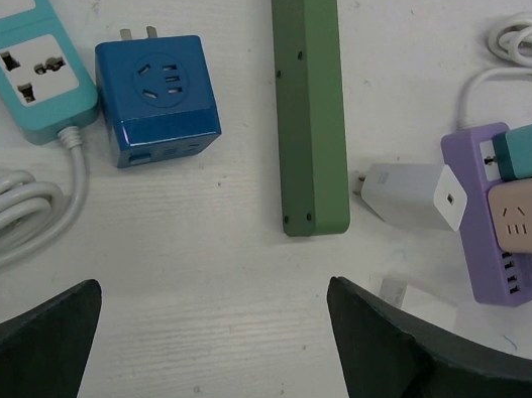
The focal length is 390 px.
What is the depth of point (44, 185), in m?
0.214
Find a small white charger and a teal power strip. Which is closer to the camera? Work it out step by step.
Small white charger: at (410, 194), depth ~ 26.9 cm
Teal power strip: at (4, 13), depth ~ 21.5 cm
Compare the depths: 21.5 < 26.9
Closer to the camera: teal power strip
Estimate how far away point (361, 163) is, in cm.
32.5
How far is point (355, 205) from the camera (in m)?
0.321
